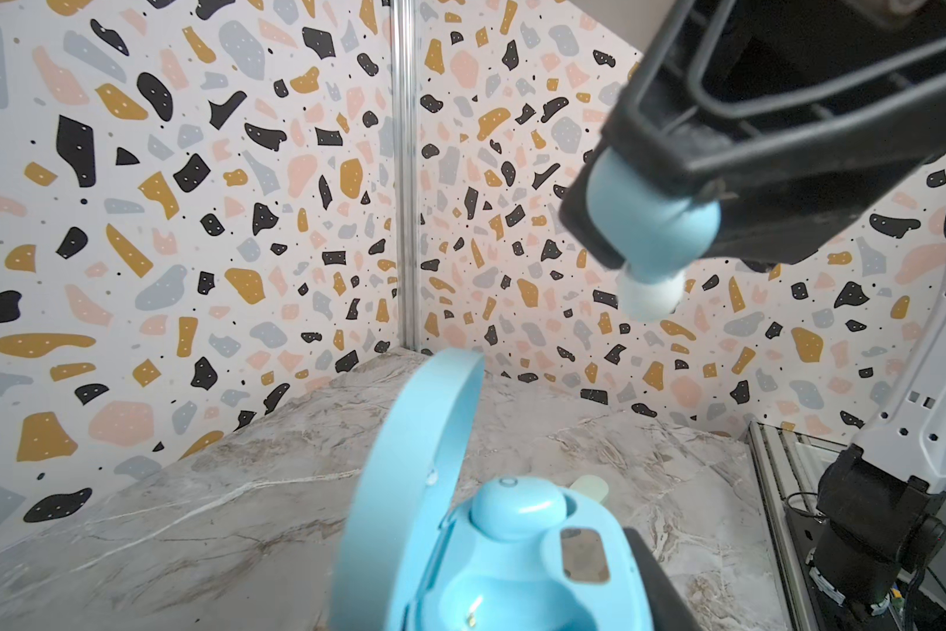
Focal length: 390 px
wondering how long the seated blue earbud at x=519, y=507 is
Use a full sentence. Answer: The longest visible dimension of the seated blue earbud at x=519, y=507 is 2.1 cm.
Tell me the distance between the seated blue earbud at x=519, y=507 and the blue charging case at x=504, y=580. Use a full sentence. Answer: Measured point to point, the seated blue earbud at x=519, y=507 and the blue charging case at x=504, y=580 are 1.5 cm apart.
